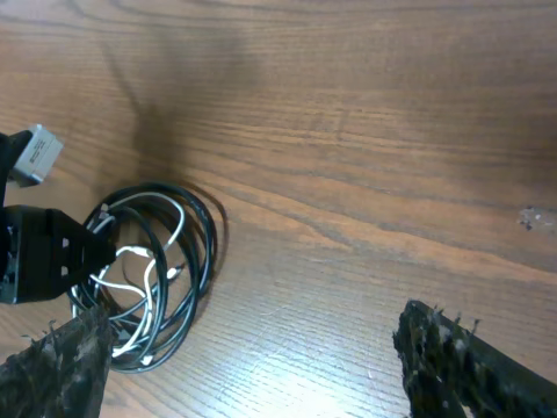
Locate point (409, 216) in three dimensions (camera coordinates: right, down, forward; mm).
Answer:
(92, 5, 276)

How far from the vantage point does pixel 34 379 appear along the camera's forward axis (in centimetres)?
6.1

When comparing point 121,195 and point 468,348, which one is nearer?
point 468,348

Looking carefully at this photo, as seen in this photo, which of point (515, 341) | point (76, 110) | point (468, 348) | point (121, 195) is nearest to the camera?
point (468, 348)

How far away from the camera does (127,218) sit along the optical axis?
0.367m

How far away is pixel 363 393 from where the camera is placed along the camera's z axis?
0.263 meters

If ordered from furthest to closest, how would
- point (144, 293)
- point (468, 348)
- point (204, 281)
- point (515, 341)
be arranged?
point (144, 293), point (204, 281), point (515, 341), point (468, 348)

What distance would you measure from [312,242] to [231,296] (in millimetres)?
82

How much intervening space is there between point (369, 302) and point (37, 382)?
0.786ft

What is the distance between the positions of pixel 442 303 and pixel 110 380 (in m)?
0.294

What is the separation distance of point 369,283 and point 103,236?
0.256 metres

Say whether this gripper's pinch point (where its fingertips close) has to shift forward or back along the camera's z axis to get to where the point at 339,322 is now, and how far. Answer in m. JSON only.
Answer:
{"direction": "forward", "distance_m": 0.183}

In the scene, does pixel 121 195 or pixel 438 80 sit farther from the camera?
pixel 121 195

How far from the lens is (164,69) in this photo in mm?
393

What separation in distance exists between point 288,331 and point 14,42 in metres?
0.569

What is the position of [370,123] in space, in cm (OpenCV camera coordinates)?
(7.1, -6.6, 30.0)

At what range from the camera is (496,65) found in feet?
0.906

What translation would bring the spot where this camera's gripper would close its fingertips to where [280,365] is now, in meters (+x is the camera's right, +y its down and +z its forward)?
(0.009, 0.084, 0.192)

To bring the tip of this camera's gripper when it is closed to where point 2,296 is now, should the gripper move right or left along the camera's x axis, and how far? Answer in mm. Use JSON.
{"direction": "left", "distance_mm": 179}

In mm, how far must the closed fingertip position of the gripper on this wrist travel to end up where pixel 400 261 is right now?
200

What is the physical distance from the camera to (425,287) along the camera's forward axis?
0.263m

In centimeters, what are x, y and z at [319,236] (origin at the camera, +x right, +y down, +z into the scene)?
(3.1, 2.1, 29.6)

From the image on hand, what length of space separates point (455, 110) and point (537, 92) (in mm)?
49

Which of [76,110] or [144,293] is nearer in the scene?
[144,293]

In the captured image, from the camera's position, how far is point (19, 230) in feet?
0.788

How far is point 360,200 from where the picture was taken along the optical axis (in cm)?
29.0

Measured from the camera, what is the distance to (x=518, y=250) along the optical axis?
0.815ft
